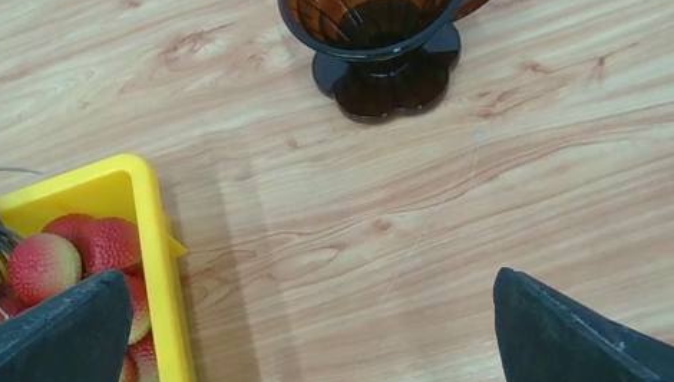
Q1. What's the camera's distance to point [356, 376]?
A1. Approx. 0.339 meters

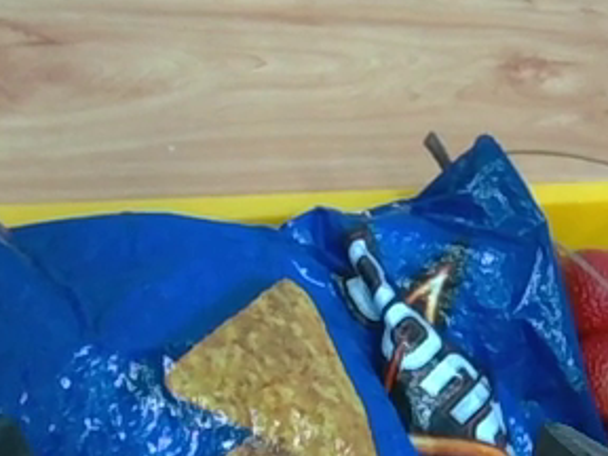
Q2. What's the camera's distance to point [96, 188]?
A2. Approx. 0.429 meters

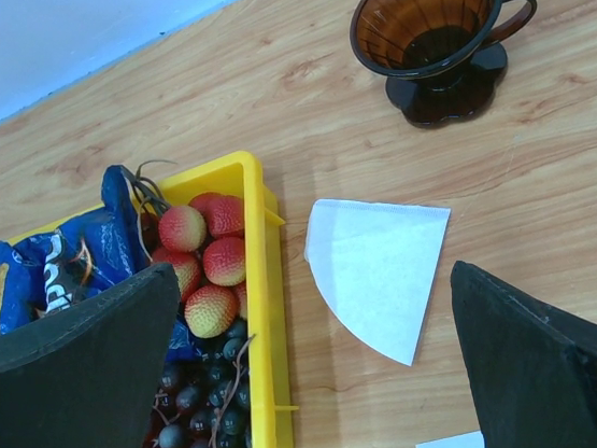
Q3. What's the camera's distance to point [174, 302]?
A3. Approx. 0.148 meters

